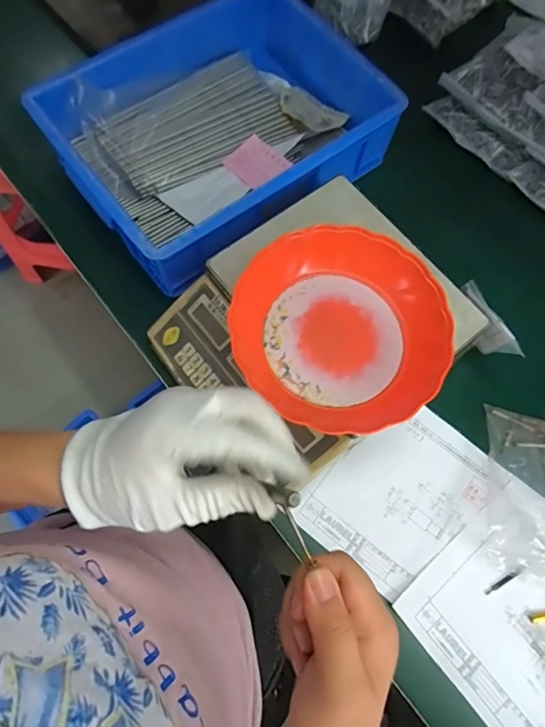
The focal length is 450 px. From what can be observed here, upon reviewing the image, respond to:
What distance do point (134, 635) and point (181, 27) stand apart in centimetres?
69.1

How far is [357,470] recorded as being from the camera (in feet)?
1.759

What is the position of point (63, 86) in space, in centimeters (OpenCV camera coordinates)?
(-26.1, -34.4, 55.6)

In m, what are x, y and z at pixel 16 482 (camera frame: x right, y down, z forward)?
(-0.146, 0.068, 0.255)

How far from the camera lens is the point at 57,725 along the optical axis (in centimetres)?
17.7

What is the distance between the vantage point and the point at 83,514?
0.808 ft

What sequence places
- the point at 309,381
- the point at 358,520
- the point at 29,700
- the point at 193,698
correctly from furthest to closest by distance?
the point at 358,520, the point at 309,381, the point at 193,698, the point at 29,700

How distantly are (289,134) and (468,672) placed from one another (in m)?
0.698

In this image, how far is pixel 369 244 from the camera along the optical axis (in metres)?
0.449

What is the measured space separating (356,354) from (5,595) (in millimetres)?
349

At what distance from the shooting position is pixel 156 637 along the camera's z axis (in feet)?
0.920

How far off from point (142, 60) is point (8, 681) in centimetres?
66.6

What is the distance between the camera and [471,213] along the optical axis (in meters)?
0.686

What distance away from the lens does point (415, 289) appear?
0.443m

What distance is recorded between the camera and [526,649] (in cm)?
47.8

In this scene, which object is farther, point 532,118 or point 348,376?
point 532,118

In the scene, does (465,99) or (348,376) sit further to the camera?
(465,99)

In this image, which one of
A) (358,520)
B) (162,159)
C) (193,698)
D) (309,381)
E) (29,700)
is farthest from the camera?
(162,159)

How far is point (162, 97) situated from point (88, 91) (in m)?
0.104

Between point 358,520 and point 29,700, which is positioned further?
point 358,520

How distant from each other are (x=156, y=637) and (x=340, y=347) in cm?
29.7

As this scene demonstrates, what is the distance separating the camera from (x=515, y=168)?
0.654 metres

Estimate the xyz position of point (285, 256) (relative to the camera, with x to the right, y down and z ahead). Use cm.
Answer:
(1.3, -10.9, 45.4)
